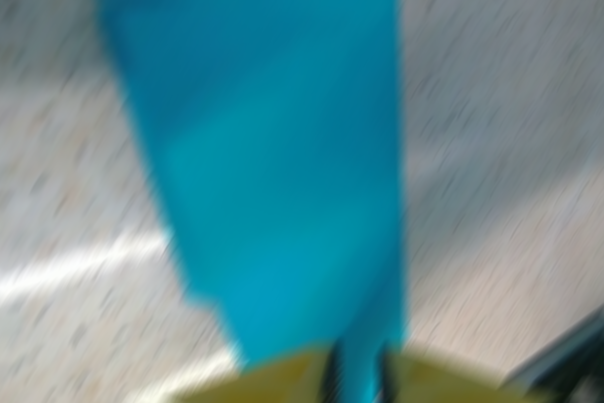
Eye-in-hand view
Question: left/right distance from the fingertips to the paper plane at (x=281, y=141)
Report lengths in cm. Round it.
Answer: Left by 3 centimetres.

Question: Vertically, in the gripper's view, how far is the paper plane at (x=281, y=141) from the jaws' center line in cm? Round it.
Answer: Up by 2 centimetres.

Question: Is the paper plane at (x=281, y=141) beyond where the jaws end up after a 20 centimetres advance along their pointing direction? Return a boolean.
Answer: False

